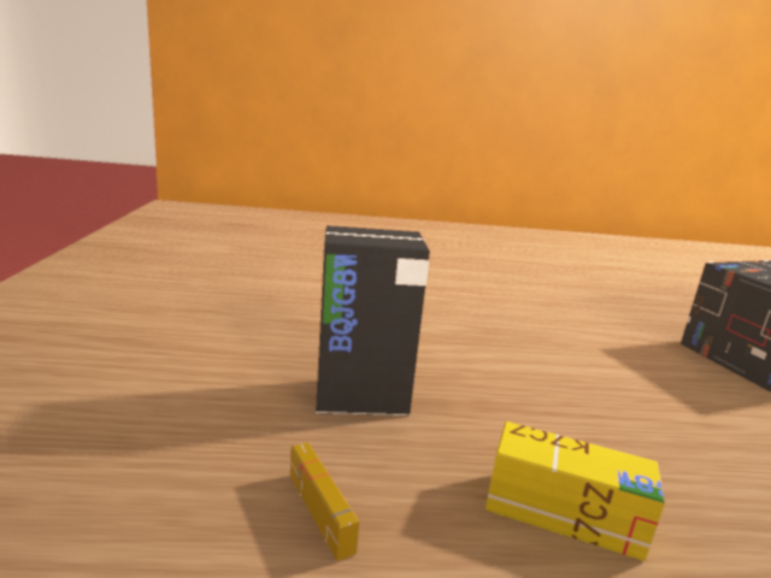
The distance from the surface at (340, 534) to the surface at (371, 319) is 4.1 in.
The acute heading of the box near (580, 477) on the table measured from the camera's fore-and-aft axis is 72°.
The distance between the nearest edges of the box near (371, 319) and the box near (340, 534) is 1.8 in.
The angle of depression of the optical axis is 20°.
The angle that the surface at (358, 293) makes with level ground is 90°.
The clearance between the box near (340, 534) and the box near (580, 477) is 2.4 in.
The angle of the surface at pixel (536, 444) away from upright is 90°.
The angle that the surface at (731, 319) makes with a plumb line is 0°.
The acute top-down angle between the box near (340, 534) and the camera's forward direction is 31°.
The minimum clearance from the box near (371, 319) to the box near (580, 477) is 2.2 in.
